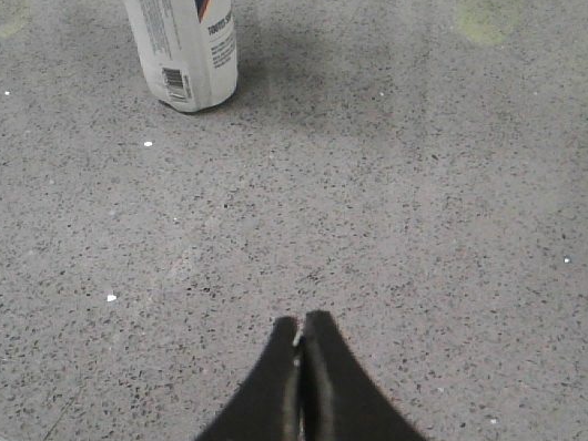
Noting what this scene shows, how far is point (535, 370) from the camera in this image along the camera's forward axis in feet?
0.94

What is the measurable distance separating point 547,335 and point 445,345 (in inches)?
2.21

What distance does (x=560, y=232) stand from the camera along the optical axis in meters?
0.34

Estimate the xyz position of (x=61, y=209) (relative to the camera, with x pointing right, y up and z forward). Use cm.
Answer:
(-15.6, 0.7, 37.3)

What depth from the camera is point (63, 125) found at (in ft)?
1.40

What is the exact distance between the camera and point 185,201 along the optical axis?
1.224ft

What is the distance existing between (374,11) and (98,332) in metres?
0.38

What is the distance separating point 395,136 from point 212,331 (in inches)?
7.86

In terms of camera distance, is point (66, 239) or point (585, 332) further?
point (66, 239)

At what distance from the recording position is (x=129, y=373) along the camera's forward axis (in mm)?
296

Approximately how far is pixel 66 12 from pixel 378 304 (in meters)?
0.43

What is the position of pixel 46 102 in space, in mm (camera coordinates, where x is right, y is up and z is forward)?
(-201, 96, 447)

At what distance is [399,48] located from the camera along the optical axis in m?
0.48

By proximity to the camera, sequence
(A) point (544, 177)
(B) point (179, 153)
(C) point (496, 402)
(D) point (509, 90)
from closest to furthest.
1. (C) point (496, 402)
2. (A) point (544, 177)
3. (B) point (179, 153)
4. (D) point (509, 90)

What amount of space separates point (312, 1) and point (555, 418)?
0.42 metres

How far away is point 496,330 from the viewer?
302mm

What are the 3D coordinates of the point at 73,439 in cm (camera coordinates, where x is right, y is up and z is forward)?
(-10.8, -10.8, 27.6)

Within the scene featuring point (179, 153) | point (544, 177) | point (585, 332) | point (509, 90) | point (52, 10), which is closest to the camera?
point (585, 332)

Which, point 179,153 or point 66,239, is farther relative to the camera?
point 179,153

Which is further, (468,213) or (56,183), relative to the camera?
(56,183)

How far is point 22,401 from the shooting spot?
0.29 metres

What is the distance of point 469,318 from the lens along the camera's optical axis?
0.31 meters

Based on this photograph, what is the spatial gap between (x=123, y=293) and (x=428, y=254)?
186 millimetres
